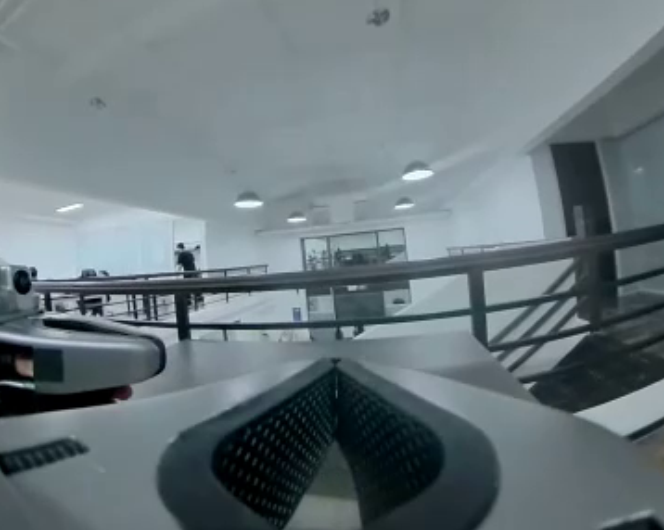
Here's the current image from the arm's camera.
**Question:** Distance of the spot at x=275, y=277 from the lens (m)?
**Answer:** 1.28 m.

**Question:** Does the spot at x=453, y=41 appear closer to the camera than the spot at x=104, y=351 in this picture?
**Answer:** No.

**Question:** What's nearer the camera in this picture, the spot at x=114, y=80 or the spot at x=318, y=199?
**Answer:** The spot at x=114, y=80.

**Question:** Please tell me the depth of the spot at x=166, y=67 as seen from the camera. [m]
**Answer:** 2.58 m.

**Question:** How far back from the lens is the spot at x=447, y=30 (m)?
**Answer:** 2.53 m.

